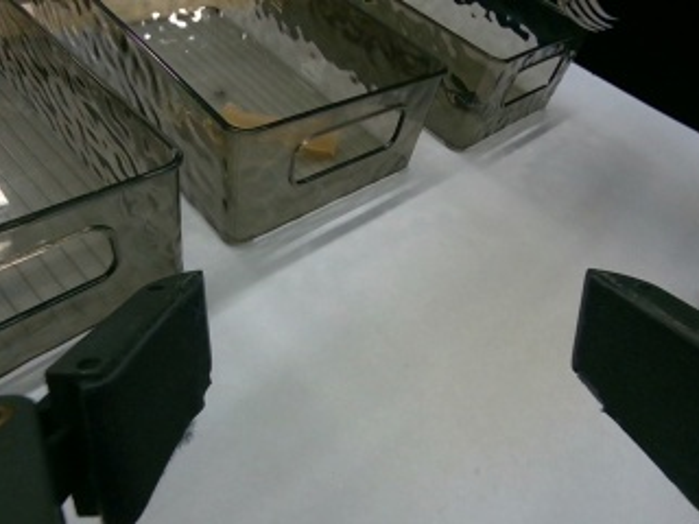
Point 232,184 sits 0.227 m from the camera.
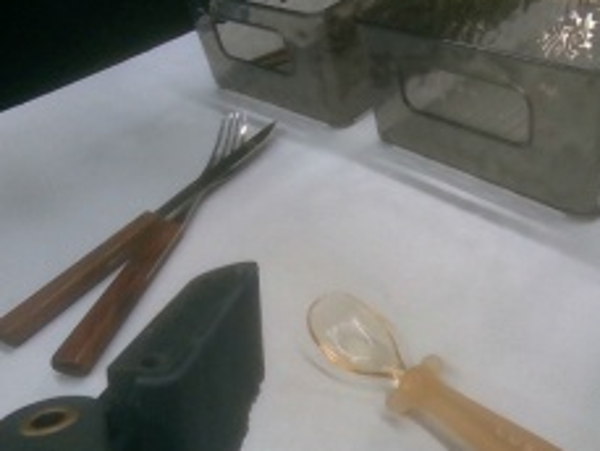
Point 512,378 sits 0.204 m from the camera.
